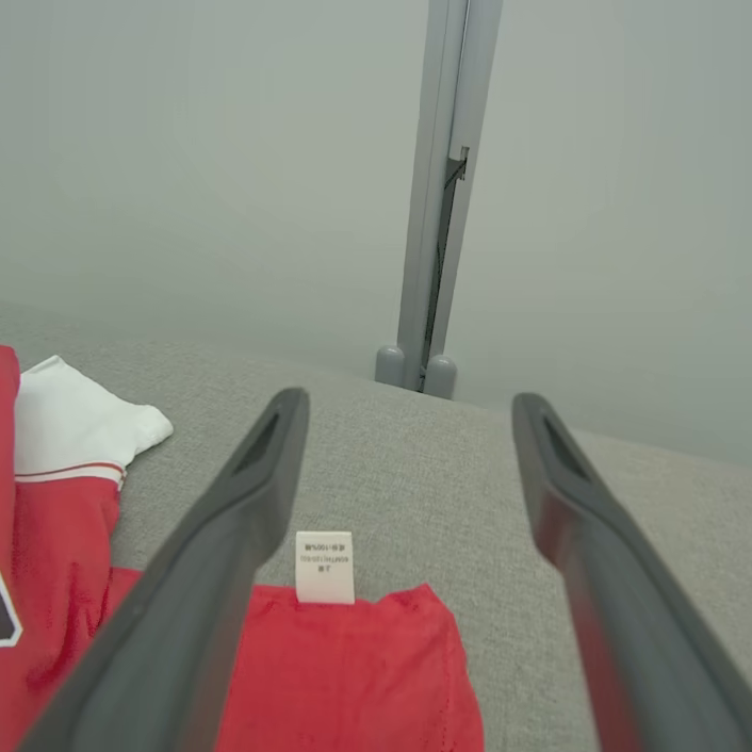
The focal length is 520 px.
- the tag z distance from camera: 0.225 metres
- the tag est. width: 0.025 metres
